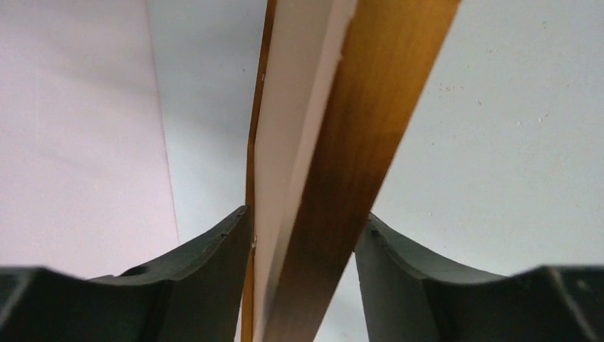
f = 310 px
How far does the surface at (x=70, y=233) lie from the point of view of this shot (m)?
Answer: 0.538 m
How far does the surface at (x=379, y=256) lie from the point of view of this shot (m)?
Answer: 0.090 m
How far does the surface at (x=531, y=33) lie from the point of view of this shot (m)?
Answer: 0.218 m
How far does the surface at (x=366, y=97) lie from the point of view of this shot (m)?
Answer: 0.063 m
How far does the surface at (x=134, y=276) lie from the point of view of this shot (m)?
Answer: 0.063 m
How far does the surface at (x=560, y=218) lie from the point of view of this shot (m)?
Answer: 0.243 m
